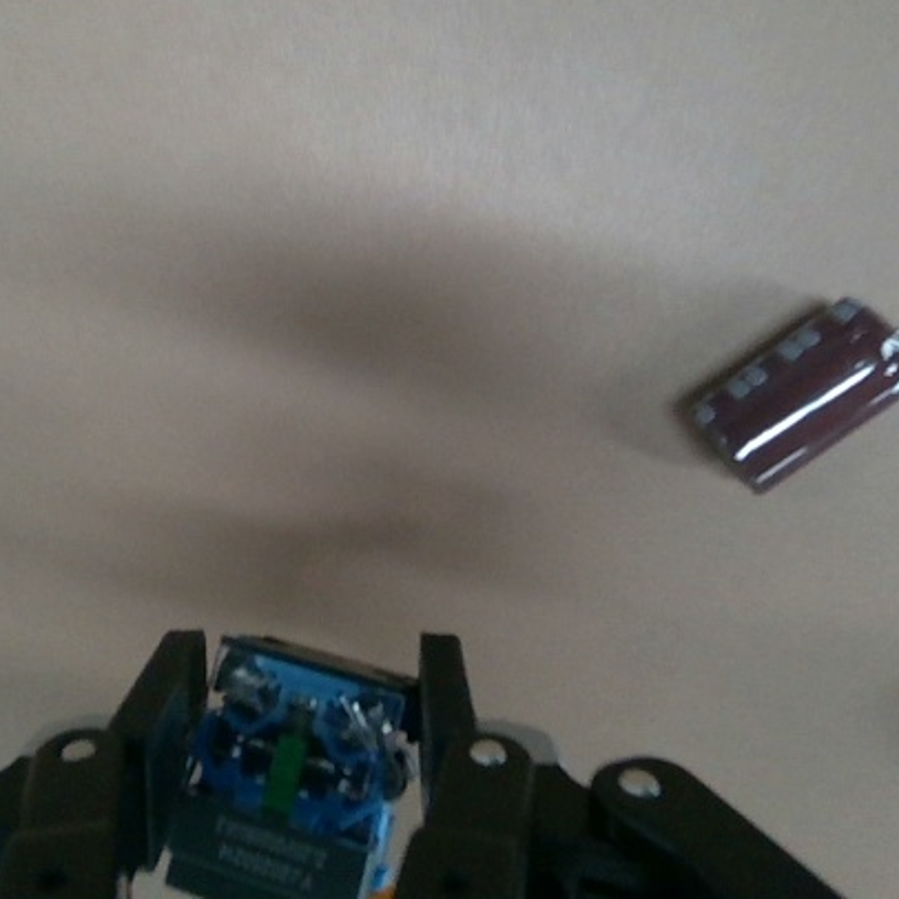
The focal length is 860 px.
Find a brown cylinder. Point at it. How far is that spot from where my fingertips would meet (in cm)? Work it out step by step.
Where the fingertips would meet: at (314, 683), depth ≈ 16.4 cm
Brown cylinder: at (802, 395), depth ≈ 21.9 cm
Ahead = object depth - fingertip depth = 21.9 - 16.4 = 5.5 cm
Right of the fingertips ≈ 12.2 cm
Down from the fingertips ≈ -5.4 cm
Straight-line distance = √(ahead² + right² + down²) = √(5.5² + 12.2² + (-5.4)²) = 14.4 cm
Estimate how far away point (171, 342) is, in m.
0.256
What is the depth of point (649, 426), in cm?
24.9
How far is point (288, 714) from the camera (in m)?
0.137
